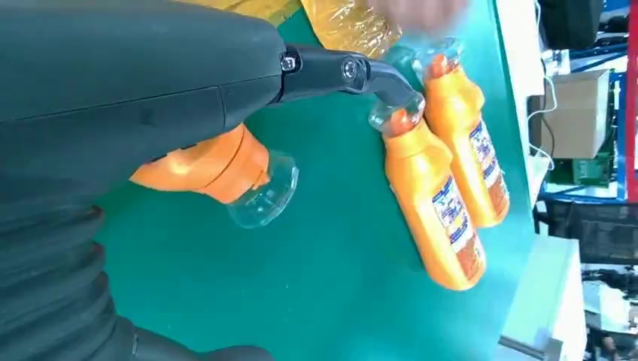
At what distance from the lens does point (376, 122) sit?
1.242ft

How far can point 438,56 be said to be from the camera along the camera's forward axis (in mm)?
429

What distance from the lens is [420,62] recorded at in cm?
44.2

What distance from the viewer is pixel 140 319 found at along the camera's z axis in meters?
0.223

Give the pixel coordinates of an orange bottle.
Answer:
[219,168]

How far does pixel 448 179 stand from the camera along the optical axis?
408mm

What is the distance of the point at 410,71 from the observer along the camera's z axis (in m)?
0.441

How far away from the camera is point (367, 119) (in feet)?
1.256
